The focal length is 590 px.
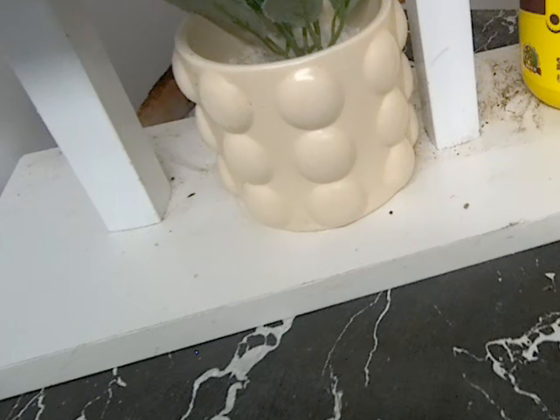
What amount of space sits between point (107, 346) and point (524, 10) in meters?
0.233

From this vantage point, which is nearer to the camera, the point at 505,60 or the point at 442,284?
the point at 442,284

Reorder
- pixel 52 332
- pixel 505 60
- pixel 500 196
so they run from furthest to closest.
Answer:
pixel 505 60, pixel 52 332, pixel 500 196

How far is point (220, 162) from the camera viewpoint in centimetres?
27.7

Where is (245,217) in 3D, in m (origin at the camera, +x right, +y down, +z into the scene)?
(-0.012, 0.003, 0.296)

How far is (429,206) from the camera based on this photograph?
26.5 centimetres

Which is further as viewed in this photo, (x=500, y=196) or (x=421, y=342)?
(x=500, y=196)

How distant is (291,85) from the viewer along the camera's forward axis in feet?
0.741

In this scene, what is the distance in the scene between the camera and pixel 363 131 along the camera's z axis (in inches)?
9.62

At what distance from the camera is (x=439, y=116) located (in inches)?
11.01

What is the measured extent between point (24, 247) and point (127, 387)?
0.312 ft

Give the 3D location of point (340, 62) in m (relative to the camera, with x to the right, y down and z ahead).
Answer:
(0.023, -0.053, 0.225)

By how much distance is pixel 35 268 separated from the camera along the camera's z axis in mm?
312

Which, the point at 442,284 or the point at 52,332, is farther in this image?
the point at 52,332

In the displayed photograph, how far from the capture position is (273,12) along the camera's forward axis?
24.8 cm

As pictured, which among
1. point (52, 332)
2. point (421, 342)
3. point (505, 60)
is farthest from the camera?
point (505, 60)

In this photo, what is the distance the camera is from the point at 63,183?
358mm

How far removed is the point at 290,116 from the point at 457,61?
0.288ft

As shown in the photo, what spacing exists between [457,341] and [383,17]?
12.7 cm

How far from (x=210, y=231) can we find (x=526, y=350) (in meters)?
0.152

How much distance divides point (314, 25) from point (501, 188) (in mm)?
109

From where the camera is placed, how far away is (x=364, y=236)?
0.862ft

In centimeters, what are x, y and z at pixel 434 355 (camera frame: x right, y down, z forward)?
(6.0, 5.4, 22.7)
